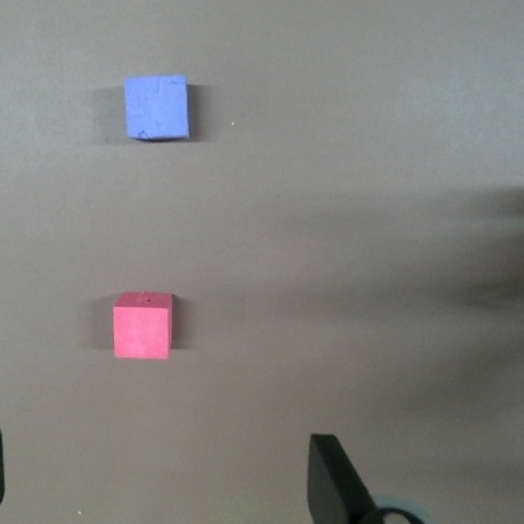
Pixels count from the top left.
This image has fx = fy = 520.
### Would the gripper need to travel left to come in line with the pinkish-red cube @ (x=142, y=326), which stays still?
yep

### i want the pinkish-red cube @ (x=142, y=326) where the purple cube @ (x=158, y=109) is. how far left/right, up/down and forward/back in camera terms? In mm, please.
right 20 mm; up 221 mm; back 51 mm

